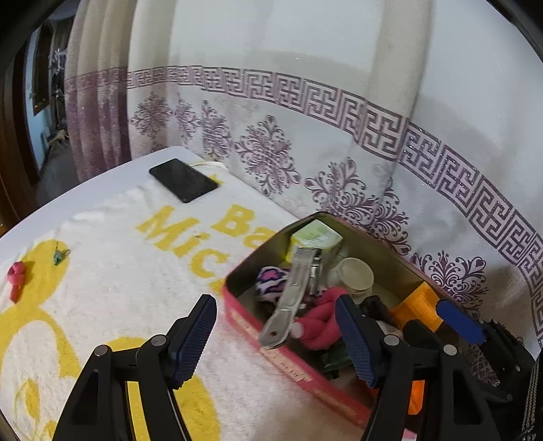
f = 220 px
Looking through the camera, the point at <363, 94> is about nineteen centimetres away.
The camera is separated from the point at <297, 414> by thirteen centimetres.
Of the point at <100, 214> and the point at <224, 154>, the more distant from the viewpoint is the point at <224, 154>.
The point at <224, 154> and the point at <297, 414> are forty-four centimetres apart.
